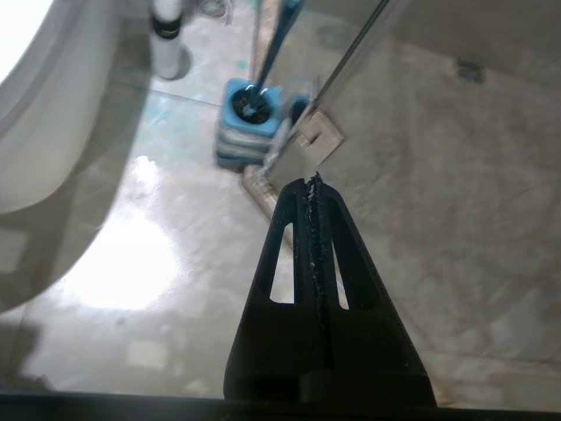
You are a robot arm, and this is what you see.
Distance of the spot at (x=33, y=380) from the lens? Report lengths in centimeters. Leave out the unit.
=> 58.4
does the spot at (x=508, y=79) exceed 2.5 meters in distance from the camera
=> no
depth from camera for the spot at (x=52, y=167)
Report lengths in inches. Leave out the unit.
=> 25.0
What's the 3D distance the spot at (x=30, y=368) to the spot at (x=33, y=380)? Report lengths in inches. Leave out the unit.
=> 0.8
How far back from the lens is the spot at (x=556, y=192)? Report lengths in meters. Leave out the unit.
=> 1.069
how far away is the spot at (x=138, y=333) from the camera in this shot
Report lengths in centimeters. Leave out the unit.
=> 65.6
